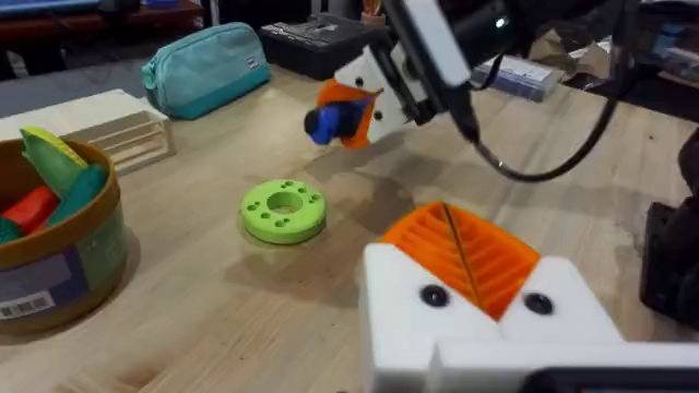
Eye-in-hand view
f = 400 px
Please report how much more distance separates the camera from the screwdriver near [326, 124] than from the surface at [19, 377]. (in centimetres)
16.0 cm.
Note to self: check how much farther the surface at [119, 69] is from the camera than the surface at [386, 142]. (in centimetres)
77.7 cm.
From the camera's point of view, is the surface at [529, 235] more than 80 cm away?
No.
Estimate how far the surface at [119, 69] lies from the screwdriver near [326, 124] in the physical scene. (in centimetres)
125.3 cm.
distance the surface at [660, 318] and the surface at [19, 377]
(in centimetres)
52.7 cm.
